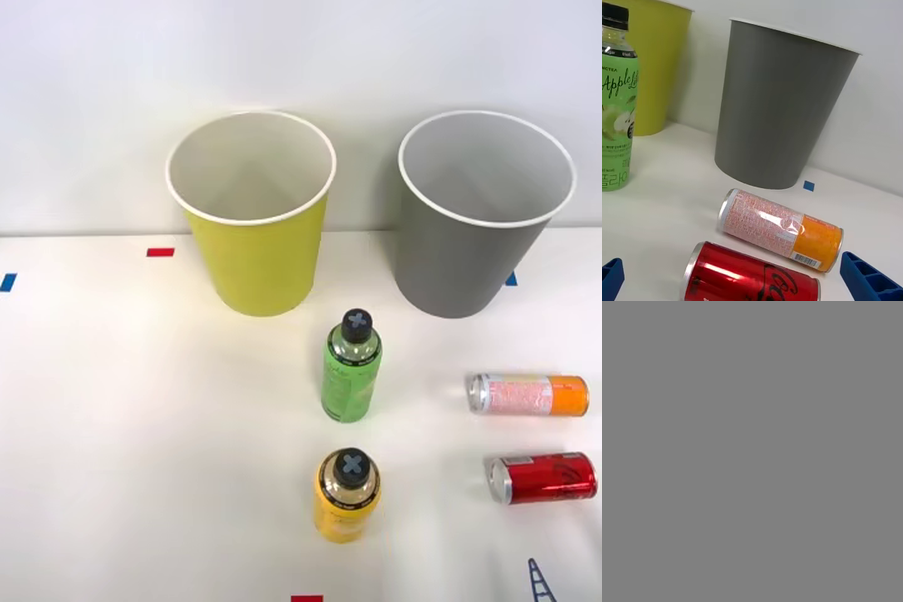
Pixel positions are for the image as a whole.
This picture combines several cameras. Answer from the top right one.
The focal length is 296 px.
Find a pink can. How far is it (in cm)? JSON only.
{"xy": [781, 229], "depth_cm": 31.4}
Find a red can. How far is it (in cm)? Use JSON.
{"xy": [752, 291], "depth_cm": 22.3}
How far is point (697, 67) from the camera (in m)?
0.609
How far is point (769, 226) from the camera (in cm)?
31.6
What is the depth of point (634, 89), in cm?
33.1
